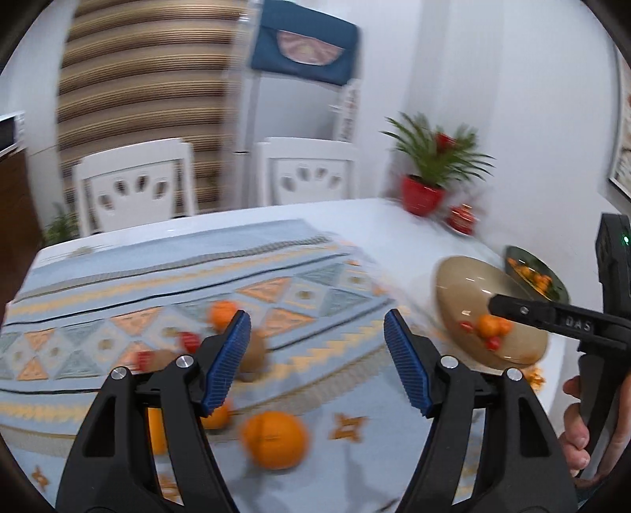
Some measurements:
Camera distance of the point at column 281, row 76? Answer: About 0.892 metres from the camera.
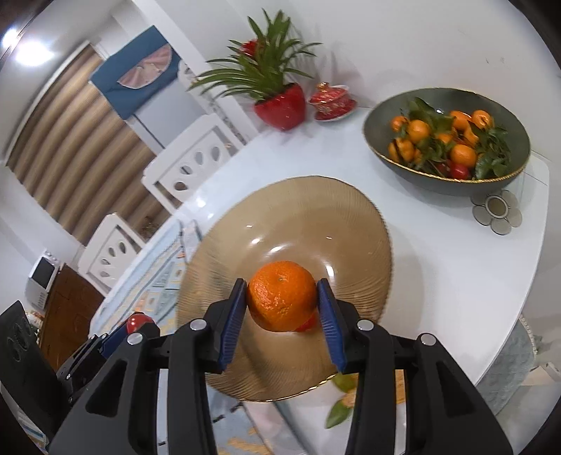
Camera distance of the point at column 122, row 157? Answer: About 1.376 metres from the camera.
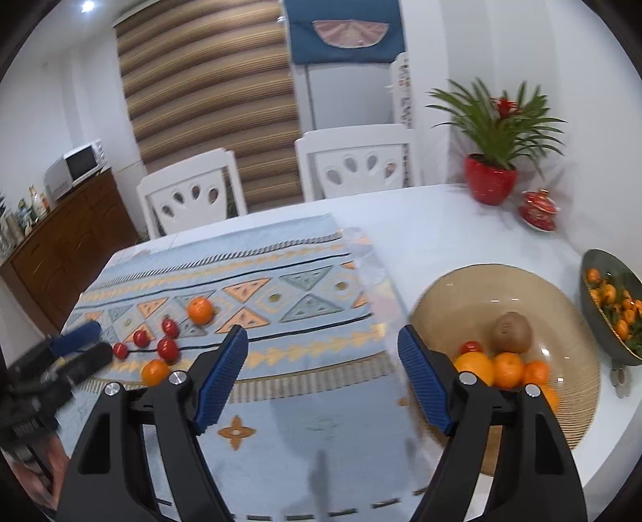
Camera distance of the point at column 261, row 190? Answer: About 1.826 metres from the camera.
